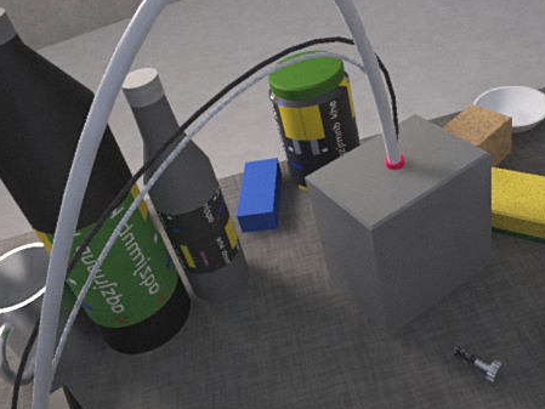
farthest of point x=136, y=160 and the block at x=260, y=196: point x=136, y=160
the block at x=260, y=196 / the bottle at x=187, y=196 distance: 16.0 cm
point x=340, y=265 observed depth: 52.0 cm
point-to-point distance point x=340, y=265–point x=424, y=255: 7.8 cm
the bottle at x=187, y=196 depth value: 49.6 cm
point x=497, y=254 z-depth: 54.4 cm
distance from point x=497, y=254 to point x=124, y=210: 33.3 cm
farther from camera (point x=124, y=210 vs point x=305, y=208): point x=305, y=208
